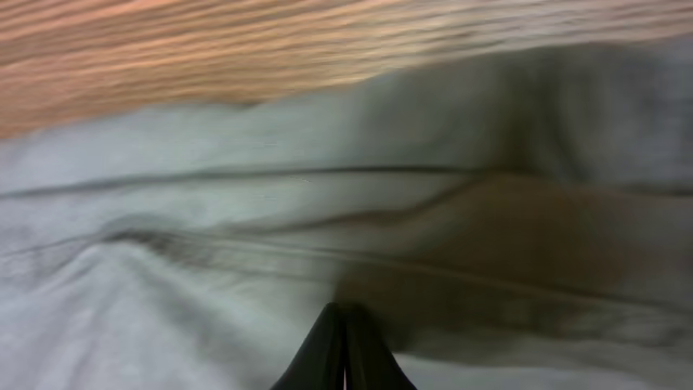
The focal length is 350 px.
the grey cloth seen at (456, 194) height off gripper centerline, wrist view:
Up: 29 millimetres
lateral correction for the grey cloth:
Right
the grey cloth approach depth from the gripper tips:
21 millimetres
